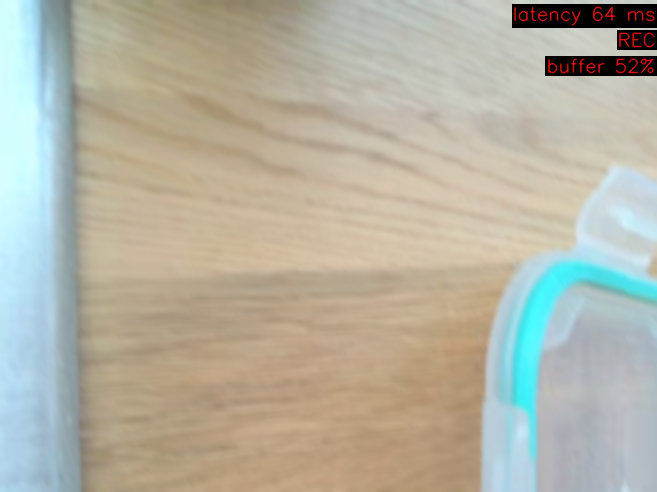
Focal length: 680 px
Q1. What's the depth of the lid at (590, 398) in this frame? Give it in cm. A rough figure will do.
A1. Depth: 23 cm.

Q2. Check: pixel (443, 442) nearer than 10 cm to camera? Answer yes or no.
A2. No.

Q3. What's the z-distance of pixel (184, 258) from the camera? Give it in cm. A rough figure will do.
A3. Pixel (184, 258) sits about 19 cm away.

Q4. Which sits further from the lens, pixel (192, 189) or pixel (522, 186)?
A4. Pixel (522, 186) is further away.

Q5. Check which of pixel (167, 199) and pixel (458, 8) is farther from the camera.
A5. Pixel (458, 8).

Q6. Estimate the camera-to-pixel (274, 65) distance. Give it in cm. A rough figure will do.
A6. 20 cm or so.

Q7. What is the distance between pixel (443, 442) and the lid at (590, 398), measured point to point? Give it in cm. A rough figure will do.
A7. Roughly 6 cm.

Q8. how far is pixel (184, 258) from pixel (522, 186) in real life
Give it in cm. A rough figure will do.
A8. They're about 12 cm apart.

